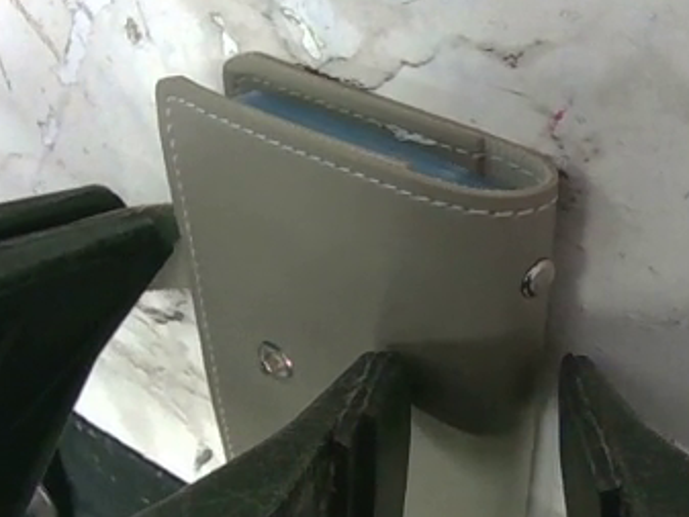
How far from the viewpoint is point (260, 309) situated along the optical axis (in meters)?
0.17

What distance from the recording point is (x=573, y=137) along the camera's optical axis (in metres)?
0.13

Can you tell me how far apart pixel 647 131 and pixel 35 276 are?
0.12 metres

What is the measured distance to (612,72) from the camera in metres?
0.12

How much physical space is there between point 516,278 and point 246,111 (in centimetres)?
5.3

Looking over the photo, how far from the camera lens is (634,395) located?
141mm

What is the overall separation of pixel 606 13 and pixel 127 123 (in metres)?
0.13

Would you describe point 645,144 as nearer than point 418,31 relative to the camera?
Yes

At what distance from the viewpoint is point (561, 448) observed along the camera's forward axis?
0.15 metres

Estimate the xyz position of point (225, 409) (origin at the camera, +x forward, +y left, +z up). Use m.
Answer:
(0.204, 0.025, -0.033)

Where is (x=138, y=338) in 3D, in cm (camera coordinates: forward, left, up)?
(26.5, 5.6, -2.3)

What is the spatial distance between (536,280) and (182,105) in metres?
0.07

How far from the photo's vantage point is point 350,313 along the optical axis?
0.15 m

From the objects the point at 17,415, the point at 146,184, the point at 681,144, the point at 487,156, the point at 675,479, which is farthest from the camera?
the point at 146,184

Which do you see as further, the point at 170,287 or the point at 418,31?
the point at 170,287

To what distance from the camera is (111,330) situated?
0.20 metres

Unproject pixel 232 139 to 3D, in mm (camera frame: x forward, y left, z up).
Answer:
(154, 18, 20)

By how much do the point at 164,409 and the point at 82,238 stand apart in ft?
0.34

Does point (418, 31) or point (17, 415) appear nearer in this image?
point (418, 31)

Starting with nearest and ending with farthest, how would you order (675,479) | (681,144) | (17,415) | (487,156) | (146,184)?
1. (675,479)
2. (681,144)
3. (487,156)
4. (17,415)
5. (146,184)

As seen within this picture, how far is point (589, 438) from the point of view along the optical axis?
10.7 centimetres

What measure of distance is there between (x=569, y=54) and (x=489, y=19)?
0.56 inches

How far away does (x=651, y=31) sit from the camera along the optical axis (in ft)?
0.37
